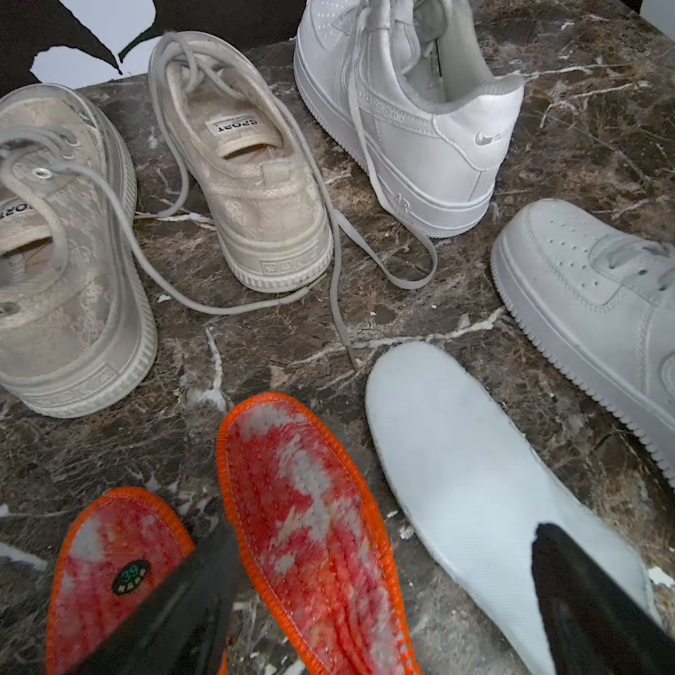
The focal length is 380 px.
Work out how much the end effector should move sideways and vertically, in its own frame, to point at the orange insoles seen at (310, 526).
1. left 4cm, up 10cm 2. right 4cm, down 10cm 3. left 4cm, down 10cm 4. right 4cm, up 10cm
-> 3. left 4cm, down 10cm
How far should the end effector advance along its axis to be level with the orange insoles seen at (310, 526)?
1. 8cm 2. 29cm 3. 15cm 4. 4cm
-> 1. 8cm
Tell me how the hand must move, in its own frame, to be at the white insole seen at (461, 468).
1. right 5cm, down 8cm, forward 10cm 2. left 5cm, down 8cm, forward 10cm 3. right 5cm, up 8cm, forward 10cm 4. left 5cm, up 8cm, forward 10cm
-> 1. right 5cm, down 8cm, forward 10cm
